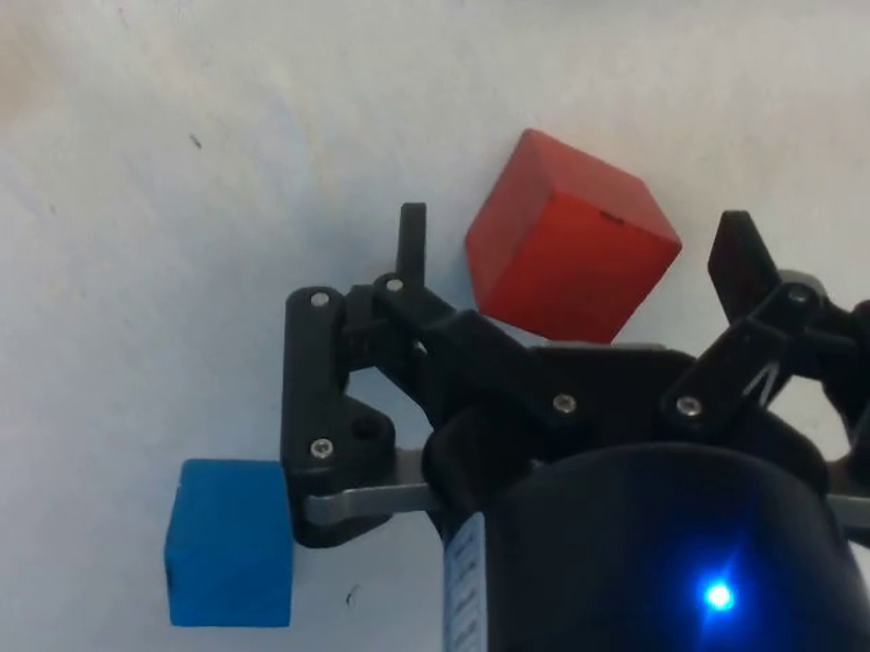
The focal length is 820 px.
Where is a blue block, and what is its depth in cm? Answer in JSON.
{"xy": [227, 556], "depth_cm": 32.6}
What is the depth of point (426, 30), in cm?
26.1
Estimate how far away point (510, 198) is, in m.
0.272
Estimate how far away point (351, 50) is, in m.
0.263
